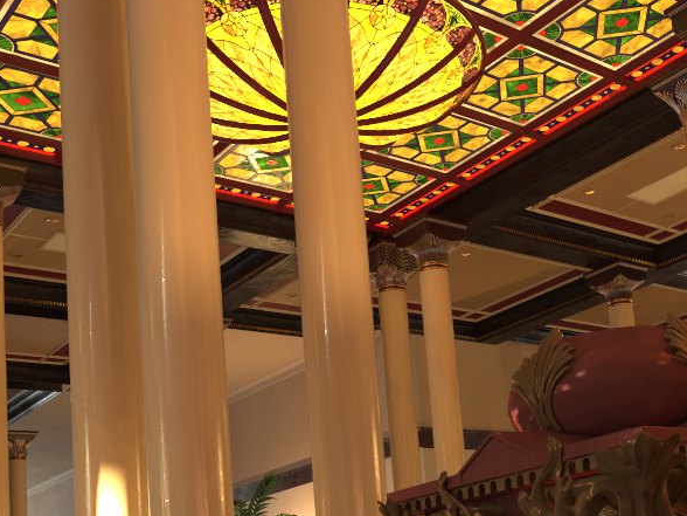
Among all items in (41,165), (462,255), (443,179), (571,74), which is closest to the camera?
(571,74)

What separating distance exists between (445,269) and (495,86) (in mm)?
2771

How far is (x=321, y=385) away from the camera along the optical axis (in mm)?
4892

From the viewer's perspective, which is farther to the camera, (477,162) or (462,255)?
(462,255)

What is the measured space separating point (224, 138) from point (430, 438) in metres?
7.71

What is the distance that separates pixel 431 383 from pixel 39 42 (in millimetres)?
5302

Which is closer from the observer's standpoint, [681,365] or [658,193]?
[681,365]

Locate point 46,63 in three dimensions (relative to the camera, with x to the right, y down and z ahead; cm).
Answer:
(-246, -154, 942)

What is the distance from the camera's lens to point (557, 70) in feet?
32.3

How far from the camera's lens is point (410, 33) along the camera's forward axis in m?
8.60

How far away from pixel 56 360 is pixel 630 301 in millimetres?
9621

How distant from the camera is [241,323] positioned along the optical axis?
15.8 meters

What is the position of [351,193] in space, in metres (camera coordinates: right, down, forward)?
(0.04, -0.31, 5.24)

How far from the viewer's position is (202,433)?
4.33 meters

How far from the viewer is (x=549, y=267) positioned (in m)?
15.0

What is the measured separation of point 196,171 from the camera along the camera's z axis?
4.77 metres

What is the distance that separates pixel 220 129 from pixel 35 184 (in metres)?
2.35

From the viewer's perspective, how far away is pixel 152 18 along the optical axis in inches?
196

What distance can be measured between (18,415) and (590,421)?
20368 mm

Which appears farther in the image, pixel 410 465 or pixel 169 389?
pixel 410 465

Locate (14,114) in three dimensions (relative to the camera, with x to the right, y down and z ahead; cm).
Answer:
(-295, -123, 1017)

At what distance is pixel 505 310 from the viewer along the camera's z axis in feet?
55.2

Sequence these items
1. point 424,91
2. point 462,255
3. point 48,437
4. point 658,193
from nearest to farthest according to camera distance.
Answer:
point 424,91 < point 658,193 < point 462,255 < point 48,437
